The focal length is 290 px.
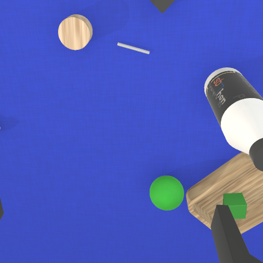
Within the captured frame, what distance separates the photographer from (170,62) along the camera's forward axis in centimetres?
40.6

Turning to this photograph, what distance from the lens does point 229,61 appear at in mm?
403

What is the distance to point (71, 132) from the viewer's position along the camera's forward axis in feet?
1.538

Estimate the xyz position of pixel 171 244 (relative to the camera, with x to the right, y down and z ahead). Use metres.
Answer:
(0.081, 0.227, 0.589)

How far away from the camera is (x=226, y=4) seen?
1.206 feet

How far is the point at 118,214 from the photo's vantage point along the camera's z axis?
55.5 cm

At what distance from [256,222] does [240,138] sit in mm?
283

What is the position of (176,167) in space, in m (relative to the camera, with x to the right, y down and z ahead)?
(0.076, 0.061, 0.495)

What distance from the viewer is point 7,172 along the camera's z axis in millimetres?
515

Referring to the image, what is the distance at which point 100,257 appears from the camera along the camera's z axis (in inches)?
24.38

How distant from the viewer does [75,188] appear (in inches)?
20.76

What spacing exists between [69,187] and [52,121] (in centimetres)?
13.5

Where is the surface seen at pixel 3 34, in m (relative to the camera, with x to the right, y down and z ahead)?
(-0.175, -0.132, 0.397)

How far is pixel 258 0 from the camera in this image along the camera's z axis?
14.34 inches
